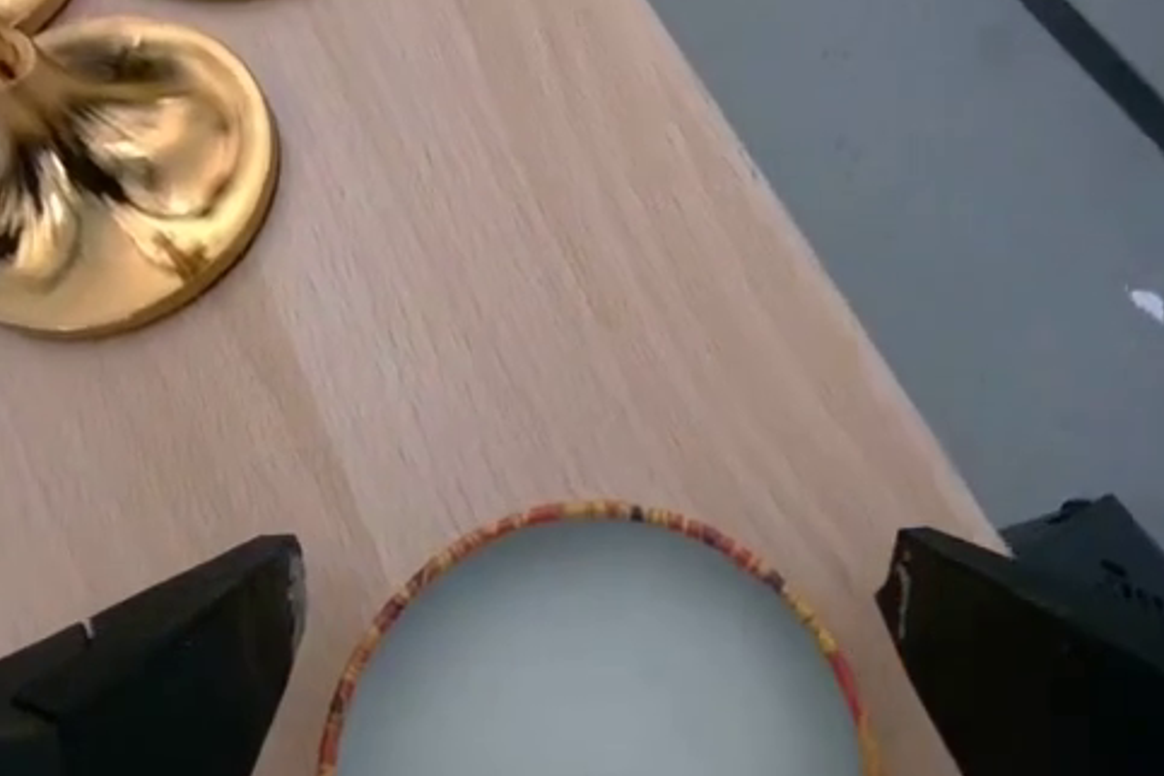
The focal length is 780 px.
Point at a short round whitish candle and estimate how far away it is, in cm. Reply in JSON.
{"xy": [598, 683], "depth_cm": 8.5}
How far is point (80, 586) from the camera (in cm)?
12.7
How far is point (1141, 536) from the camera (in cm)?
53.5
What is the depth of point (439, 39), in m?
0.156
